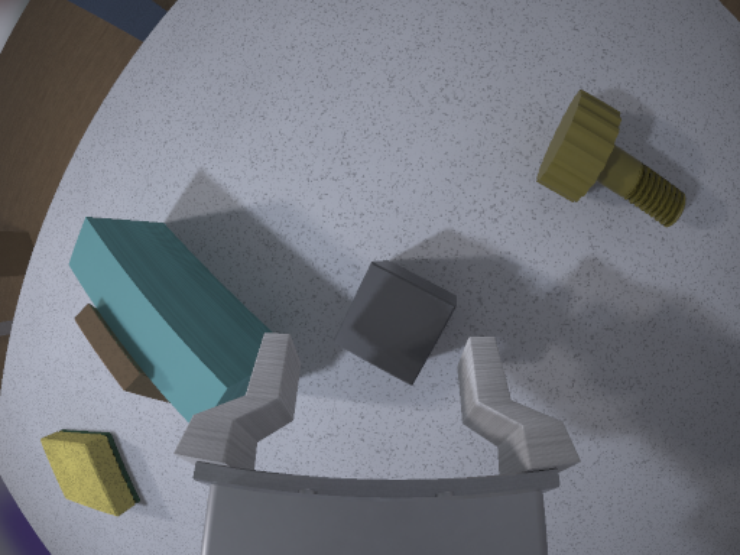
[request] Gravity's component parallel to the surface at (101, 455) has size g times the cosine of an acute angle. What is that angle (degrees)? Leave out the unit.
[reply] 0
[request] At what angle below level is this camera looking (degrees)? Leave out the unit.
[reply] 76
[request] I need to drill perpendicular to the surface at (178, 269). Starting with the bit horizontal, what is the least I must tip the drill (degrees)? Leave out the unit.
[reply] 0
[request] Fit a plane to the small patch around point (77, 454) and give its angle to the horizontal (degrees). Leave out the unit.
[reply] 0
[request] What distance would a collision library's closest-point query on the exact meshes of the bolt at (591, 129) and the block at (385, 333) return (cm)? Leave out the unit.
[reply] 6
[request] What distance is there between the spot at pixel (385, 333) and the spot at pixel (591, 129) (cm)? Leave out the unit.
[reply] 12
